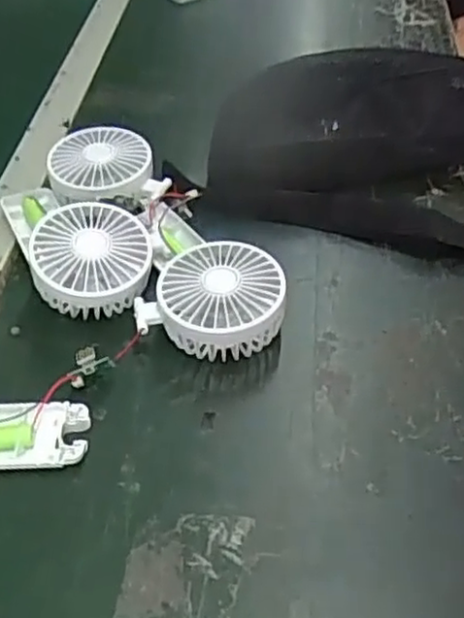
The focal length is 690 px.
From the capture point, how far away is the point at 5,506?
0.408 metres

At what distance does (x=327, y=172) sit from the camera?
59.3 cm

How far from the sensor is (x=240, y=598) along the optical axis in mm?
371

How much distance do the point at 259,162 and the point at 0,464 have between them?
319mm

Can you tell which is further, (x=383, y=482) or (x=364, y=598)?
(x=383, y=482)

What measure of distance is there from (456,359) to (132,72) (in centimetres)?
48.3

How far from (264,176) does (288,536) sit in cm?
30.7

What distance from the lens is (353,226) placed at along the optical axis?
55.4cm

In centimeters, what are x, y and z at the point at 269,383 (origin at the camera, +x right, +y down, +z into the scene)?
(2.5, 5.0, 46.8)

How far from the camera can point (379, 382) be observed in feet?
1.512

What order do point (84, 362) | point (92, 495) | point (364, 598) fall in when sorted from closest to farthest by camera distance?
point (364, 598) → point (92, 495) → point (84, 362)

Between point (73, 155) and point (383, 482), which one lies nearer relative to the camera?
point (383, 482)

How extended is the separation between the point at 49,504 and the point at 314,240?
29.1 centimetres

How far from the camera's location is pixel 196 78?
0.803 m

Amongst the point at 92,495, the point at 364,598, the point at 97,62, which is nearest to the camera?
the point at 364,598

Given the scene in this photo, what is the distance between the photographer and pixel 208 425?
0.446 m

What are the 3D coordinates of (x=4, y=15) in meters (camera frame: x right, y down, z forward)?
(-0.353, -0.456, 1.054)

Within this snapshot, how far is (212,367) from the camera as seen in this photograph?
0.474 m

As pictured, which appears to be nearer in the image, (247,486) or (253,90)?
(247,486)

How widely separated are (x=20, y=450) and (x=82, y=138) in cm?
29.2

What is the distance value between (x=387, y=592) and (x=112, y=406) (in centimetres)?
20.6

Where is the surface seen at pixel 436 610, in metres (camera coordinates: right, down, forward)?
(0.105, 0.155, 0.360)

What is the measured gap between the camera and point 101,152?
570mm
